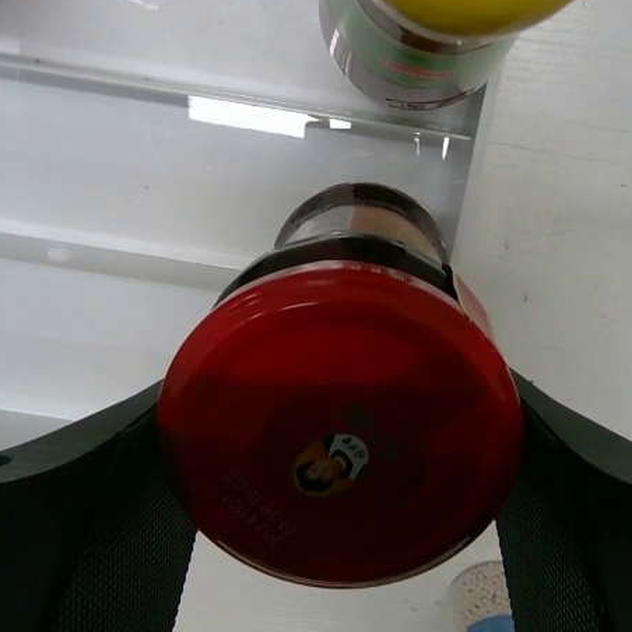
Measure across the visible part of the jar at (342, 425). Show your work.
Real size ≈ 7.0 cm
Endpoints: (255, 261), (420, 571)
Apparent size = sqrt((420 - 255)^2 + (571 - 261)^2) = 351 px
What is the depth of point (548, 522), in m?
0.090
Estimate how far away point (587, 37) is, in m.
0.230
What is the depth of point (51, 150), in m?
0.247
